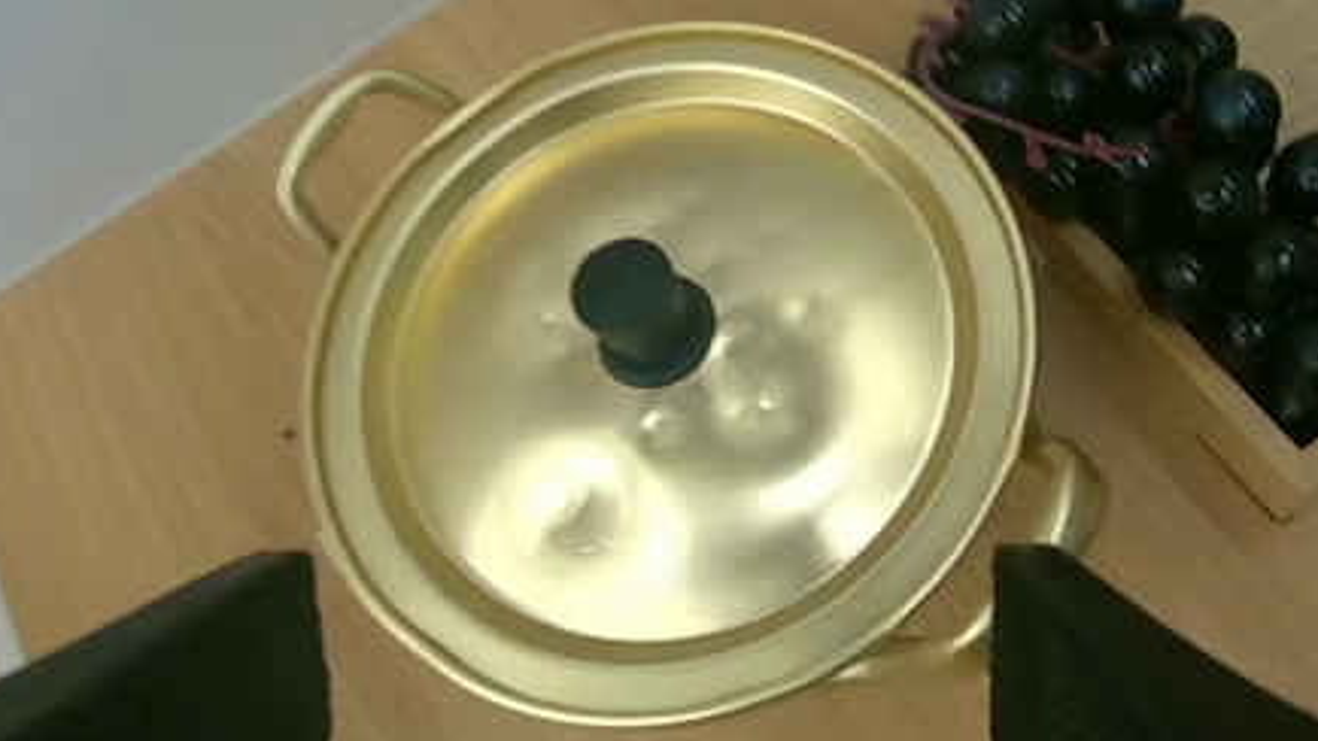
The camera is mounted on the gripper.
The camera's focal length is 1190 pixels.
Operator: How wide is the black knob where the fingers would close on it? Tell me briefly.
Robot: Roughly 24 mm.
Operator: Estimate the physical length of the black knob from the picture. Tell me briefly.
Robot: Estimated 33 mm.
